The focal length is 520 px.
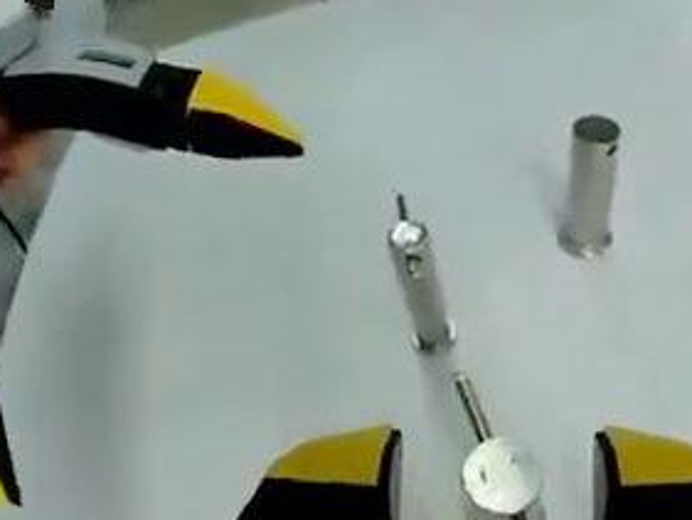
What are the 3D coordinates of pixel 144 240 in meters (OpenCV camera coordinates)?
(-0.125, -0.009, 0.304)

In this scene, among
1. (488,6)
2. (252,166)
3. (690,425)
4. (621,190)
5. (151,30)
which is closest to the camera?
(690,425)

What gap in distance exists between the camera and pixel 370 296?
9.33 inches

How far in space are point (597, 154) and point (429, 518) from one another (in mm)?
149

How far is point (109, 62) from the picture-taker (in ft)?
0.604

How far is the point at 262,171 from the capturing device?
0.317m

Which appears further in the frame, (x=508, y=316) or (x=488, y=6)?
(x=488, y=6)

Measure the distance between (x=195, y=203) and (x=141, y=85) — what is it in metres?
0.137

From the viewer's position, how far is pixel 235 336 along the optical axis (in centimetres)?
24.1

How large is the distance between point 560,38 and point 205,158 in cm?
27.8

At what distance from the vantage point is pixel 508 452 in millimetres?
115

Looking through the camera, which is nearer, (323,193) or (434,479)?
(434,479)

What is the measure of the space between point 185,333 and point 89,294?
0.272ft

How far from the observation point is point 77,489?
8.09 inches

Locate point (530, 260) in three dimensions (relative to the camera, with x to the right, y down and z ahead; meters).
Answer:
(0.083, 0.001, 0.227)

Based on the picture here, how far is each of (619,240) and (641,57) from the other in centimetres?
18.6

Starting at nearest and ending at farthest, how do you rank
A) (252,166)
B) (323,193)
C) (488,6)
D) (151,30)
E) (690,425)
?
1. (690,425)
2. (323,193)
3. (252,166)
4. (488,6)
5. (151,30)

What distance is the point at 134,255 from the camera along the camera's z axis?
296mm

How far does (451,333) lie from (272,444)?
87mm

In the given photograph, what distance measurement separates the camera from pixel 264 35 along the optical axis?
0.460 m

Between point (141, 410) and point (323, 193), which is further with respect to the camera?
point (323, 193)

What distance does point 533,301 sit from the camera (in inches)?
8.37

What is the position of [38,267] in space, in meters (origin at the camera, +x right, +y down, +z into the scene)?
(-0.215, 0.011, 0.316)
